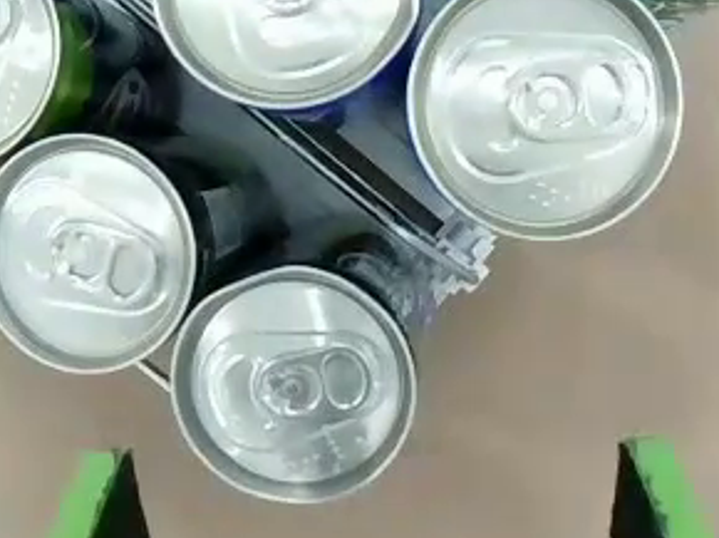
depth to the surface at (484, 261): 0.308 m.
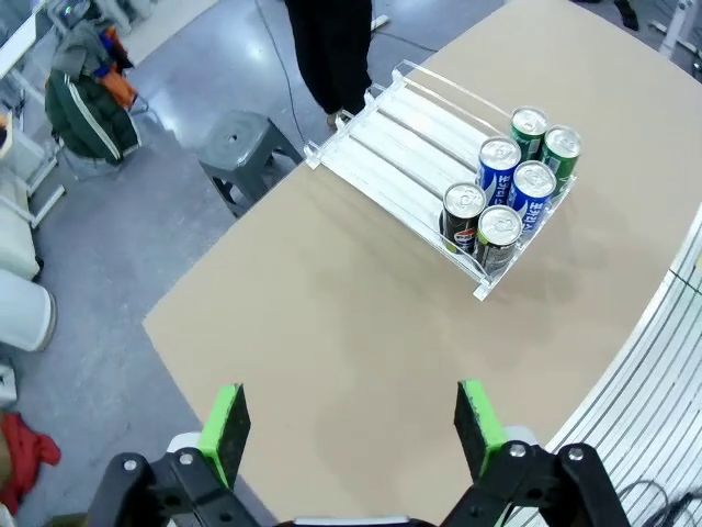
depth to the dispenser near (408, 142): 0.648 m.
